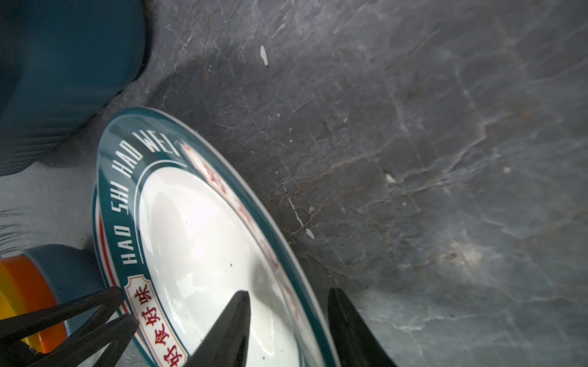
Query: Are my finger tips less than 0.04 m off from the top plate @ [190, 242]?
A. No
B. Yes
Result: A
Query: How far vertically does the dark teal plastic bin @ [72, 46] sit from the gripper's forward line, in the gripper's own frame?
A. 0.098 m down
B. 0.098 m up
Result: B
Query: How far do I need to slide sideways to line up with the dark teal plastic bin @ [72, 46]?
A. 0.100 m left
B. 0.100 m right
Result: A
